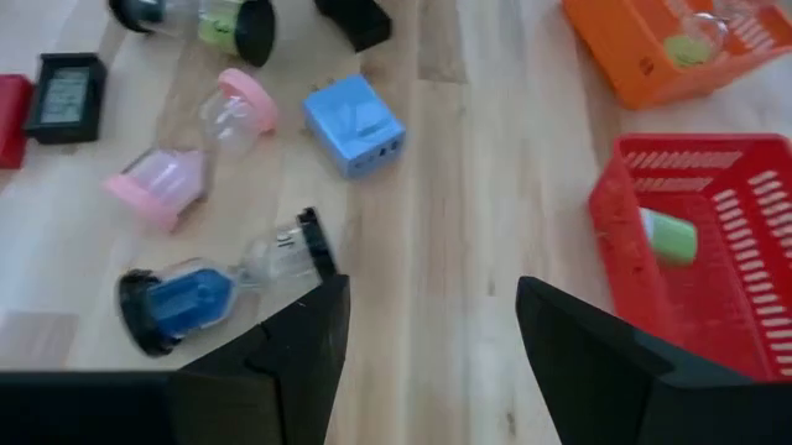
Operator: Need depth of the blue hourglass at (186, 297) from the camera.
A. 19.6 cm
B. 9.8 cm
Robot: A
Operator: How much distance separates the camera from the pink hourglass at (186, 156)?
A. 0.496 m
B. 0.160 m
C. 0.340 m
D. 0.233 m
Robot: D
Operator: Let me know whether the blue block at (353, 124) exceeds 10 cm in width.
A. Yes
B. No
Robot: B
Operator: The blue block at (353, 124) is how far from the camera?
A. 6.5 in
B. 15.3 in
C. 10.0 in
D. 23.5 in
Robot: C
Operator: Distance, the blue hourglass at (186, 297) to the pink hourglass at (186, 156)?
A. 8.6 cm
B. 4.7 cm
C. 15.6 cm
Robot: A
